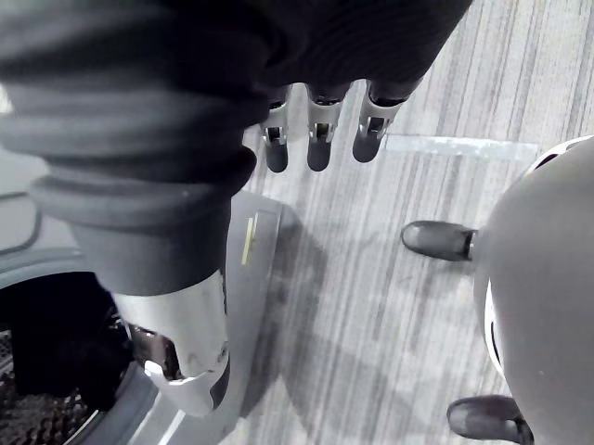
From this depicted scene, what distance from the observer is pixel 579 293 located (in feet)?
0.421

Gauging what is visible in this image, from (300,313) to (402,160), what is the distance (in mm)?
401

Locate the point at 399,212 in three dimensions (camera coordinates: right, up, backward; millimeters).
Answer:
(224, 41, -569)

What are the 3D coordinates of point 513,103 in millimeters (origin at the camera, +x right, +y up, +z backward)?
(402, 232, -497)

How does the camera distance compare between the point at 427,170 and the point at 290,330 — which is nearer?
the point at 427,170

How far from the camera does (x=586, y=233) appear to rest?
13.4 cm

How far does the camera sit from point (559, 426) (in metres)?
0.130

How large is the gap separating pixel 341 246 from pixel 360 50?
556 millimetres

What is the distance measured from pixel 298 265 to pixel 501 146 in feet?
1.500

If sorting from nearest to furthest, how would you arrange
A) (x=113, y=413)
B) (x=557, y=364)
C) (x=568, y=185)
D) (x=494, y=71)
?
(x=557, y=364), (x=568, y=185), (x=113, y=413), (x=494, y=71)

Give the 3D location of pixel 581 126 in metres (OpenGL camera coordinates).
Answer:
(0.490, 0.179, -0.458)

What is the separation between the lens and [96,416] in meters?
0.391

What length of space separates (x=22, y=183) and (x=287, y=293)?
1.699 feet

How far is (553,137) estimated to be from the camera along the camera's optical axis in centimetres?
47.4

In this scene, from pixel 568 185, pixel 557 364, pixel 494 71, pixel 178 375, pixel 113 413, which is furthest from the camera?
pixel 494 71

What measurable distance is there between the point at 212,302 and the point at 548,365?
0.585ft

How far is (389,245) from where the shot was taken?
0.574 meters

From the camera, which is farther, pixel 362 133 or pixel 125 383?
pixel 125 383

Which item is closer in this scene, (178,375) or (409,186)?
(178,375)

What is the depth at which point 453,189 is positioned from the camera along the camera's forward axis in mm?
532

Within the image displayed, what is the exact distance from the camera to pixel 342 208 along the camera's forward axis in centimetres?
61.7

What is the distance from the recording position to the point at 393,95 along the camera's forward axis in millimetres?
115

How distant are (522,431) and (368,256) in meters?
0.385
